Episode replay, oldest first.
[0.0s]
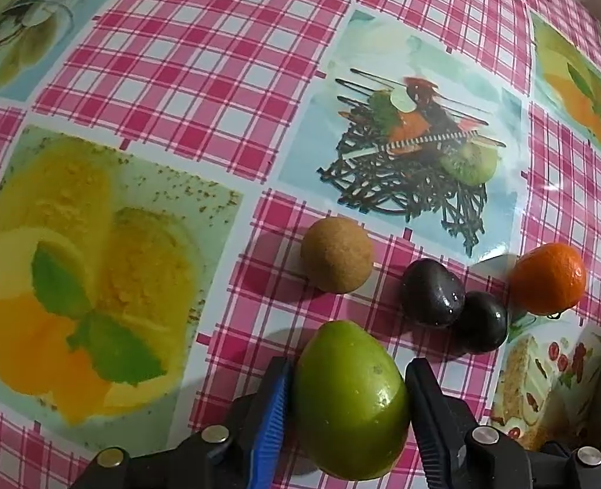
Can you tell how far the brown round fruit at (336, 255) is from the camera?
11.7 centimeters
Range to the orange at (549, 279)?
12.3 centimeters
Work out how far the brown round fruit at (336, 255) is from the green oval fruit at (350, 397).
4.6 centimeters
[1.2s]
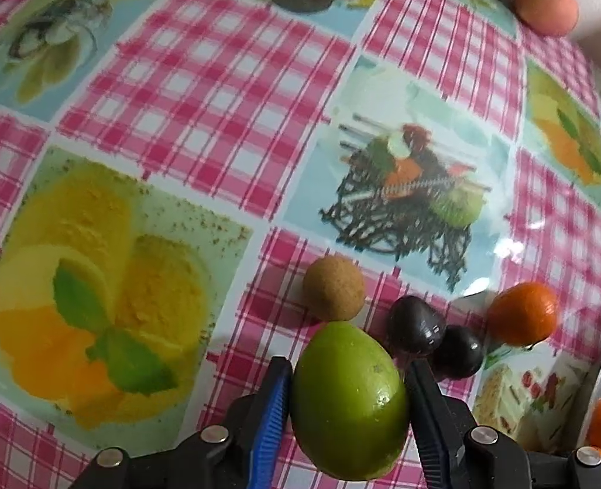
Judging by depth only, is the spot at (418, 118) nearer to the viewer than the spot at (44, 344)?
no
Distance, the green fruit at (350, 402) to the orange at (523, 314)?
10.3 centimeters
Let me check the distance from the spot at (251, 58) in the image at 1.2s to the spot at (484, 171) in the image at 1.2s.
15.0 centimeters
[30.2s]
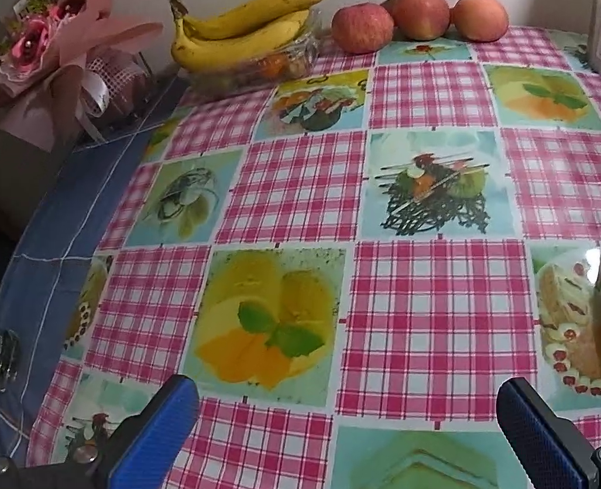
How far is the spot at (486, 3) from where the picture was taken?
33.2 centimeters
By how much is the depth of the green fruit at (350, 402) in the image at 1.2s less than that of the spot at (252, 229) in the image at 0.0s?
4.2 centimeters
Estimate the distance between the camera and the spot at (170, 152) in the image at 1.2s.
15.6 centimeters
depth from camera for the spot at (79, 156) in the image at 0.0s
12.8 centimeters
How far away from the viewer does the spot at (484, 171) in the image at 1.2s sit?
19.3 centimeters
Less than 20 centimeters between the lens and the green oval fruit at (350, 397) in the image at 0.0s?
yes
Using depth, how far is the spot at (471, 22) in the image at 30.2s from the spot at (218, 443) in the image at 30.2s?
51.3 centimeters
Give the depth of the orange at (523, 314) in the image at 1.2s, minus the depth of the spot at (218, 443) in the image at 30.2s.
-6.7 centimeters
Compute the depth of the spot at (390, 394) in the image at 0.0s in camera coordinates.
9.5 centimeters
